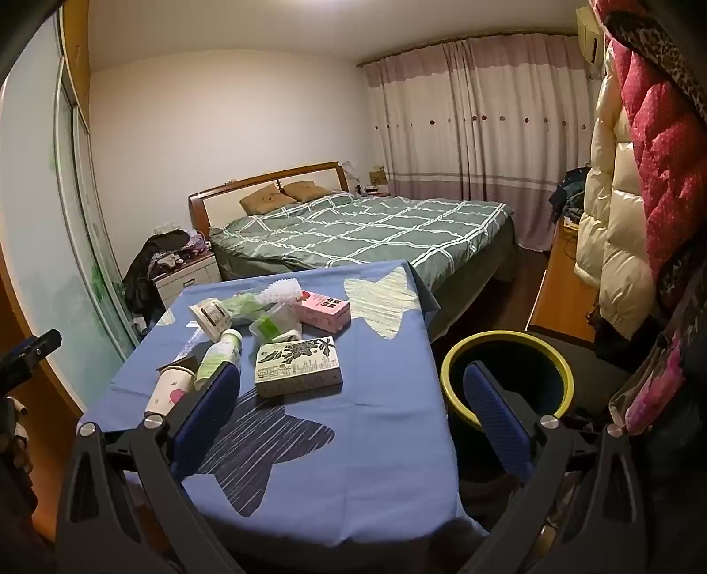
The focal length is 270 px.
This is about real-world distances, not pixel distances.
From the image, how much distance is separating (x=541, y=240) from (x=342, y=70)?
130.29 inches

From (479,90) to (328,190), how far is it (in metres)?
2.125

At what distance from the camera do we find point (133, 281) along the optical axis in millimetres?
1720

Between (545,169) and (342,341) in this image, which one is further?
(545,169)

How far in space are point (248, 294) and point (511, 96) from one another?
311.0 centimetres

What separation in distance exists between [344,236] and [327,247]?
22.1 cm

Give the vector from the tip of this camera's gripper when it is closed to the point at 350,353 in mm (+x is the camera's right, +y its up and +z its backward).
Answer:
(-2, -61, -278)

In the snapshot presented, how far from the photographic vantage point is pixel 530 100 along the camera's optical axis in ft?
5.914

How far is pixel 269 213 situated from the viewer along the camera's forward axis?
7.744 feet

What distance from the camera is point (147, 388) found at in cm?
36.1

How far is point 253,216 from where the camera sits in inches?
90.71

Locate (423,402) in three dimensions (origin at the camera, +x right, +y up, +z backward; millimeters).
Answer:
(88, -137, -303)

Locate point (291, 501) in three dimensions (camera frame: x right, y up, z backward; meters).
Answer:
(-0.059, -0.210, -0.204)

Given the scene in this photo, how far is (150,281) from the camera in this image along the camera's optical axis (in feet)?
5.769

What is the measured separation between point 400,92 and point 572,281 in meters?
3.197

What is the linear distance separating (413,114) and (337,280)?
10.472 ft

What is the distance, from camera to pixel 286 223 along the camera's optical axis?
2.186 meters

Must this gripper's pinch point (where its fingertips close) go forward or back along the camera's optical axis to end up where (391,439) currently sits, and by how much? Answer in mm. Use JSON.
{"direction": "forward", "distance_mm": 134}

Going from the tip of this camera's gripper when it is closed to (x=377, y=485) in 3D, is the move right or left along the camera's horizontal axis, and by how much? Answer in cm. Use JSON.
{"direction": "right", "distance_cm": 2.5}

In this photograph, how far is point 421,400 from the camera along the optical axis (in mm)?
306

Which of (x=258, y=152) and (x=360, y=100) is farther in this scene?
(x=360, y=100)

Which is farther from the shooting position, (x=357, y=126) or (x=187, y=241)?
(x=357, y=126)

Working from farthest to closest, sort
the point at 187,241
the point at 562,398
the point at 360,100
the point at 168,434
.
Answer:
the point at 360,100
the point at 187,241
the point at 562,398
the point at 168,434

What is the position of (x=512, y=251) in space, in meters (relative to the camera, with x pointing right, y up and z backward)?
(1.365, 0.325, -1.992)

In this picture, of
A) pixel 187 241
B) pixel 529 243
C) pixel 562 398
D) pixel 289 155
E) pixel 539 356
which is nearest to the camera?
pixel 562 398

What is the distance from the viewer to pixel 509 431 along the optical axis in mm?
71

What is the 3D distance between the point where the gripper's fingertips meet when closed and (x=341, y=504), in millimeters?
183
